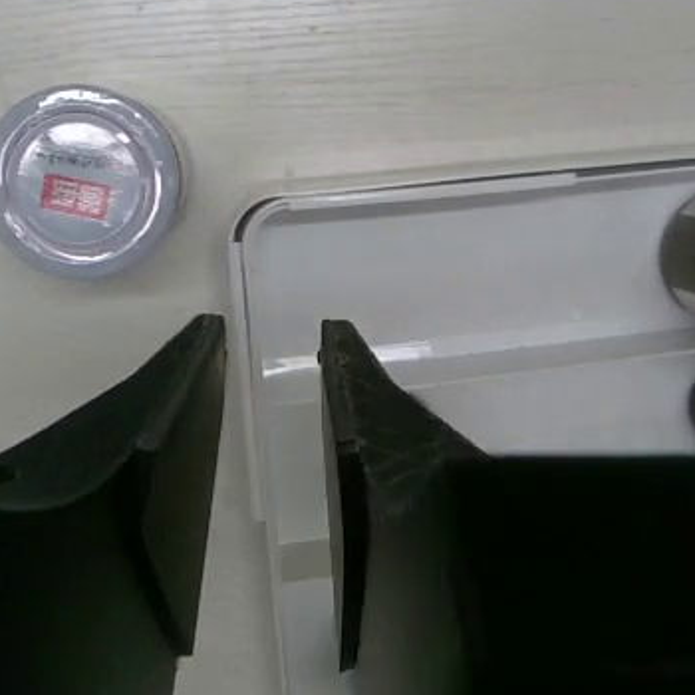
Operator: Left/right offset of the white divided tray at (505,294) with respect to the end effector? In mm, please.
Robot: right by 98
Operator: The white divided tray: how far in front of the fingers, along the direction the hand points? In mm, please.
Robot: 127
